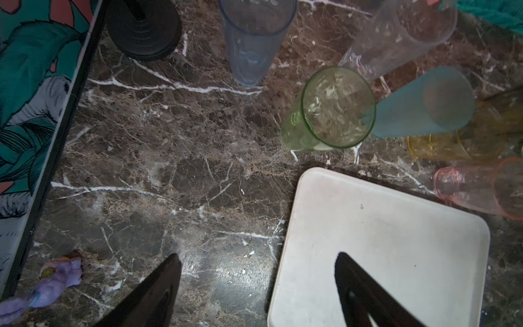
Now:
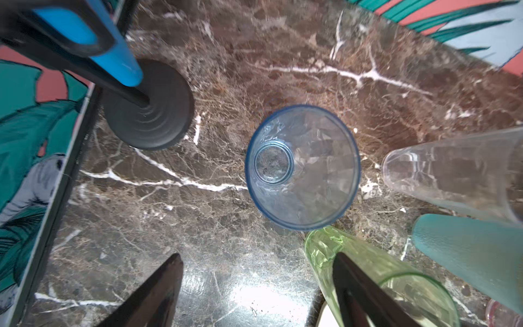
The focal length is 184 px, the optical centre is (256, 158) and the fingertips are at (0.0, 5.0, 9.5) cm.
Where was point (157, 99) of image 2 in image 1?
[151, 14]
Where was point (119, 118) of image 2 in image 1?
[120, 28]
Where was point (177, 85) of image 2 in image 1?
[166, 5]
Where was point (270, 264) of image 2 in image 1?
[252, 150]
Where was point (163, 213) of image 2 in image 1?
[160, 112]
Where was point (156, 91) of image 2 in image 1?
[150, 8]
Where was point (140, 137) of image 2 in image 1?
[138, 45]
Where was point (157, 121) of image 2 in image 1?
[151, 32]
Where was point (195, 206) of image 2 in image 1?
[187, 105]
